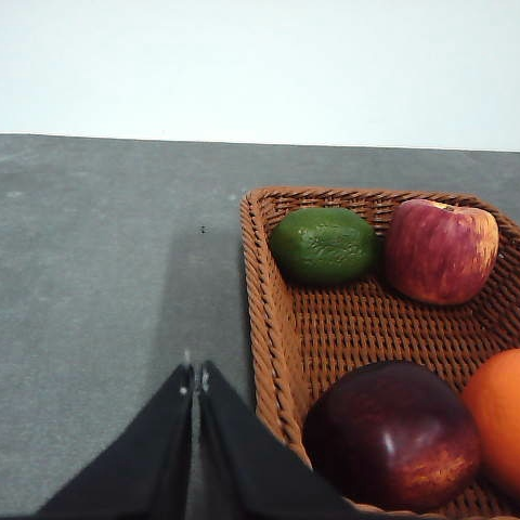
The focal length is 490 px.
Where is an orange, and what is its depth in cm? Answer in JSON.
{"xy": [497, 394], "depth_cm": 21.4}
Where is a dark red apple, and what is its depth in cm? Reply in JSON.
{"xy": [392, 438], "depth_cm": 18.9}
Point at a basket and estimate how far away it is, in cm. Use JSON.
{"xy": [312, 333], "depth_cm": 32.5}
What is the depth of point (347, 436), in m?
0.20
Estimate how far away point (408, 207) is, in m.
0.35
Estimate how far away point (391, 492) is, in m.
0.18
